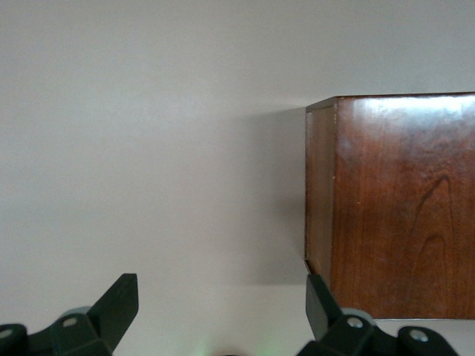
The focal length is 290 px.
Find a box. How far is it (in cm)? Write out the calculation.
Pixel: (401, 208)
Opposite edges: (389, 96), (389, 317)
Apparent size = 317 - 96 = 221 px
Real size: about 33.7 cm
Distance = focal length * real size / apparent size = 290 * 33.7 / 221 = 44.2 cm
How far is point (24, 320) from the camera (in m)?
0.710
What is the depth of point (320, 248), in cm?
49.4
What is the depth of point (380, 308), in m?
0.445
